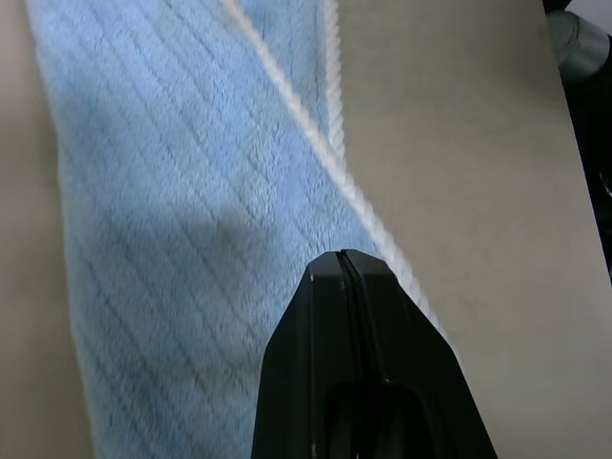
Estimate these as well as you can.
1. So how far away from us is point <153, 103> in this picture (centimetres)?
About 15.6 centimetres
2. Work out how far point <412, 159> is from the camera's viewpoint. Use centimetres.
About 17.6 centimetres
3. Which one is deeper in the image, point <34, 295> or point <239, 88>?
Point <239, 88>
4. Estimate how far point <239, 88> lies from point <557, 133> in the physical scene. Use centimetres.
About 14.4 centimetres
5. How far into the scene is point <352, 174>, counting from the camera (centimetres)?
About 16.7 centimetres
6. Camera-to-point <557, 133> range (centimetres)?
About 19.0 centimetres
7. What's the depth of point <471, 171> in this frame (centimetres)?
About 17.8 centimetres
